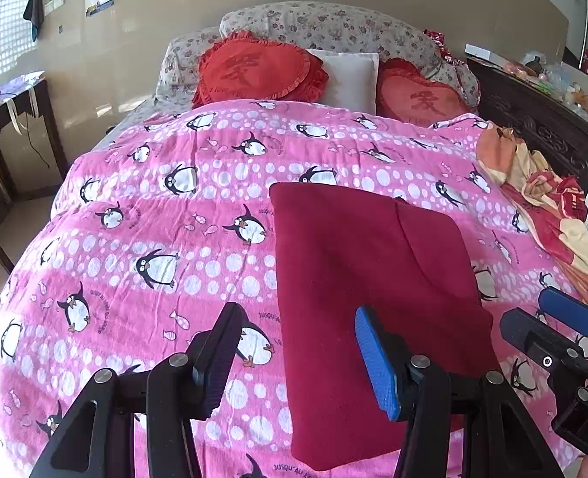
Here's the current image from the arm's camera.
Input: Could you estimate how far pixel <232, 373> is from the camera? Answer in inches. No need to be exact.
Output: 8 in.
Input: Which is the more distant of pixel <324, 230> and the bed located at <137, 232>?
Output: The bed located at <137, 232>.
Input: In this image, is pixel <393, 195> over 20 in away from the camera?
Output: No.
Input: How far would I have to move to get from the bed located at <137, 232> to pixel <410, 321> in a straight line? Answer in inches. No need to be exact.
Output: 12 in.
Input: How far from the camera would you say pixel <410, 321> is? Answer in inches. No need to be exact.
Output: 7 in.
